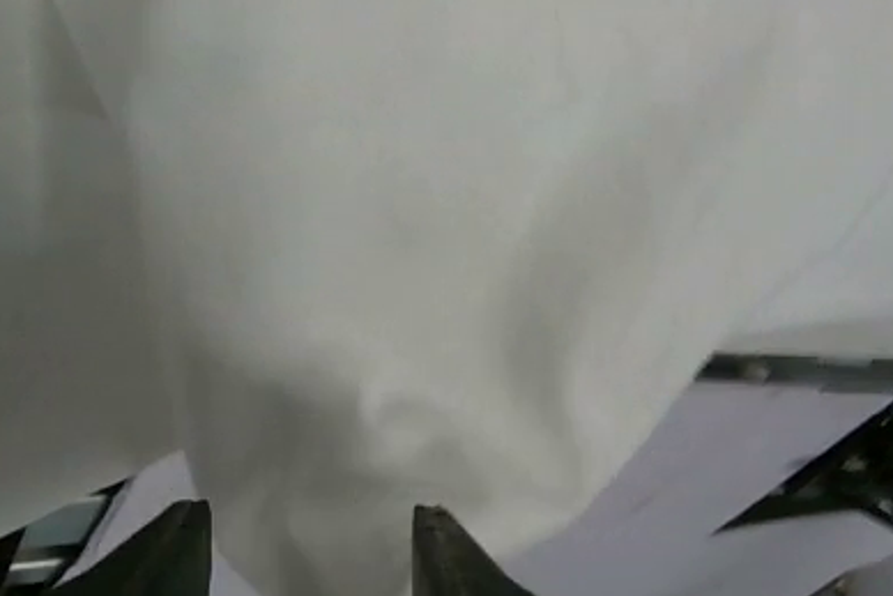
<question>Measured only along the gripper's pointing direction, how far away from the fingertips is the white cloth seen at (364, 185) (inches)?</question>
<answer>1.8 in</answer>
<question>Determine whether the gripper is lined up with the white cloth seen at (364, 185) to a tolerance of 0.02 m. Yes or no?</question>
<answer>no</answer>
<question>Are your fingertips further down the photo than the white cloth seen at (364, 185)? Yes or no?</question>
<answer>yes</answer>
